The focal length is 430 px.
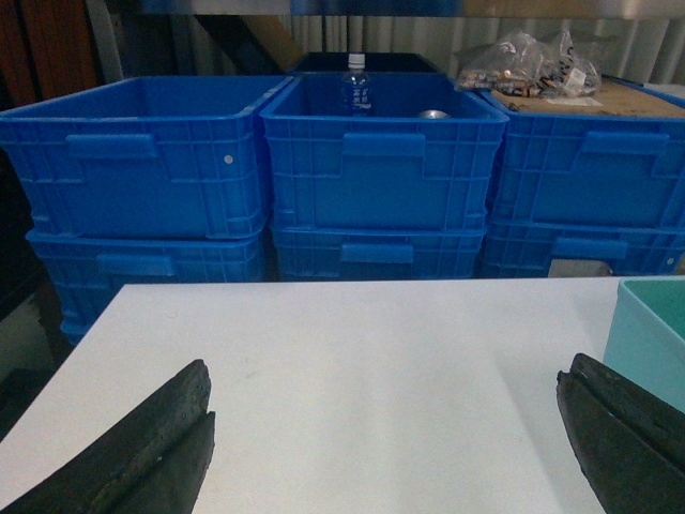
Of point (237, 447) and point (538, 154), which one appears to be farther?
point (538, 154)

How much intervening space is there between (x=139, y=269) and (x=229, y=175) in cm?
18.1

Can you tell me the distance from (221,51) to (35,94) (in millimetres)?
659

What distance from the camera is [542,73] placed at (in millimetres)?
761

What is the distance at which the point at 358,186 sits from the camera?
58.4 cm

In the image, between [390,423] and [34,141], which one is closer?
[390,423]

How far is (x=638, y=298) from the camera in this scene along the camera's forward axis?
40.8 cm

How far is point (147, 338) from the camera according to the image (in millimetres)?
488

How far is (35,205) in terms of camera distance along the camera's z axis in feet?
1.839

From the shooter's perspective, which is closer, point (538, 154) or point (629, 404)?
point (629, 404)

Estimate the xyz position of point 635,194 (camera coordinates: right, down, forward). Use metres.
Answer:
(0.407, -0.107, 0.621)

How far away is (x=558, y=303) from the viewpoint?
0.556 meters

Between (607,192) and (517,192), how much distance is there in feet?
0.417

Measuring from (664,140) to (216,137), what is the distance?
0.568 meters

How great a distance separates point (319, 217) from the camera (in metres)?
0.610

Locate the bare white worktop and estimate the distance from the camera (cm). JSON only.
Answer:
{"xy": [353, 363], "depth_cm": 45.8}

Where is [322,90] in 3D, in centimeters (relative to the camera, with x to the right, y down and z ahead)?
(-6.1, -36.6, 88.9)

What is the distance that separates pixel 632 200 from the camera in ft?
2.054
